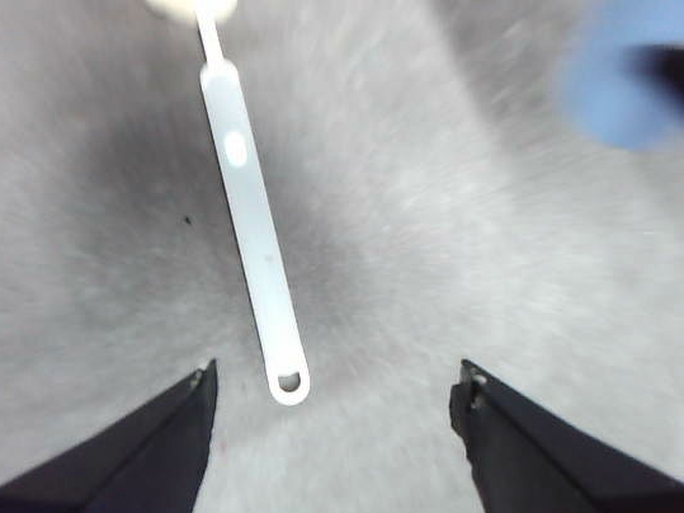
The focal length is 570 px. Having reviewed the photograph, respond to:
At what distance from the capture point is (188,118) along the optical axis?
0.299 m

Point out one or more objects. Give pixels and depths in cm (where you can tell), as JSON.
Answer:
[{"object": "cup brush", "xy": [250, 220], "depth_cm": 29.1}, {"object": "blurred cup", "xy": [636, 20]}]

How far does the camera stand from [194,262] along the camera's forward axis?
0.281 meters

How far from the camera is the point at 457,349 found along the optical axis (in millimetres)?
304

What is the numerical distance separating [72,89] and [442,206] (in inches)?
7.88

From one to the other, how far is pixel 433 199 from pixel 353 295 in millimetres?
73

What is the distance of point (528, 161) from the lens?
0.343 metres

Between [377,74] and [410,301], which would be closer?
[410,301]

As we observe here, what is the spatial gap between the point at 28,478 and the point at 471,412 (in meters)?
0.082

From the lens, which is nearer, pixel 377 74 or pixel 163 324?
pixel 163 324

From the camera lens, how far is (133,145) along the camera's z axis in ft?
0.947

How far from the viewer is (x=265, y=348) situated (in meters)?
0.279

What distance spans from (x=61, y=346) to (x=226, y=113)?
13.9 centimetres

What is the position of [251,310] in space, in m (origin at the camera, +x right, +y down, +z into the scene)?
(-0.044, 0.027, 0.283)

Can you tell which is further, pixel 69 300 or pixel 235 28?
pixel 235 28

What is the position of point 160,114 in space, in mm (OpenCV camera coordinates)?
(-93, -72, 296)

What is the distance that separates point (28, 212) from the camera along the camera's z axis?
26.9 centimetres

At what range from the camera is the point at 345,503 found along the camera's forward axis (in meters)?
0.272
